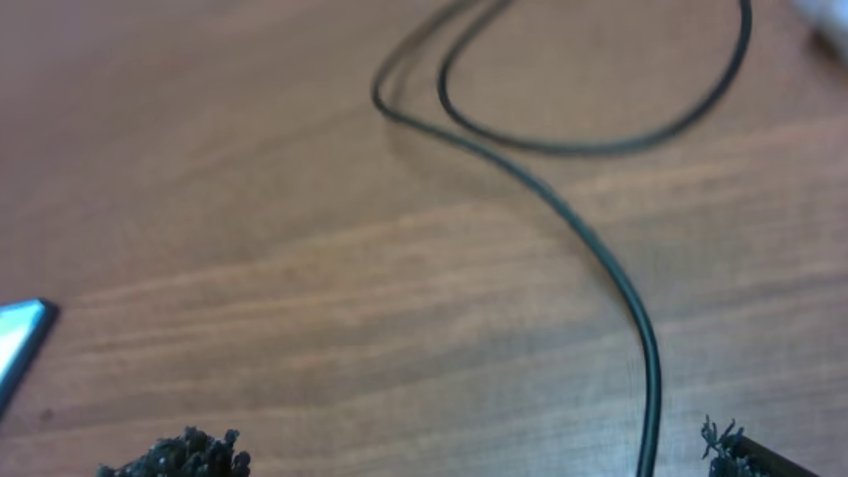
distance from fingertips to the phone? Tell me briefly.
12.5 in.

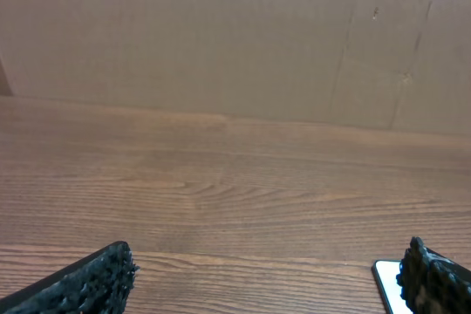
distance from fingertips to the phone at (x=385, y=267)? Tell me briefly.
9.9 in.

